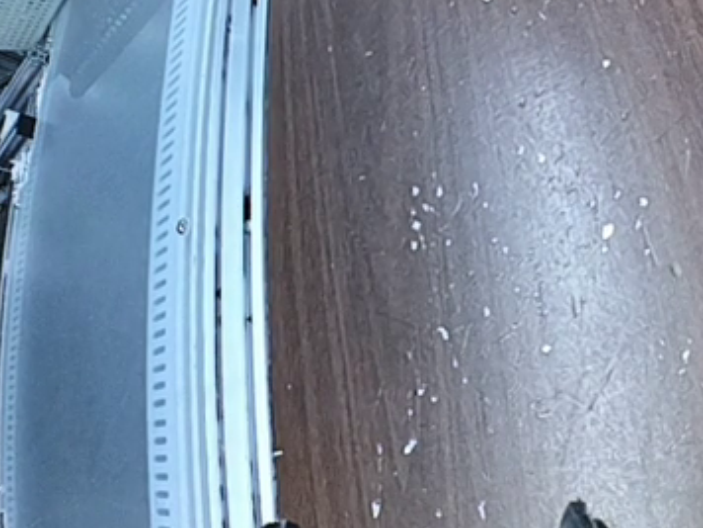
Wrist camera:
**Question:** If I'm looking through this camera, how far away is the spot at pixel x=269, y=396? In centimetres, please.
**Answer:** Approximately 32.9cm.

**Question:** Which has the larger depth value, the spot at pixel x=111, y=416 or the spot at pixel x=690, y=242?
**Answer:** I'd go with the spot at pixel x=111, y=416.

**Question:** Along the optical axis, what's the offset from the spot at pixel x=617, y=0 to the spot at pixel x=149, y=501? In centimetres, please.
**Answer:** The spot at pixel x=149, y=501 is 18.4cm farther back.

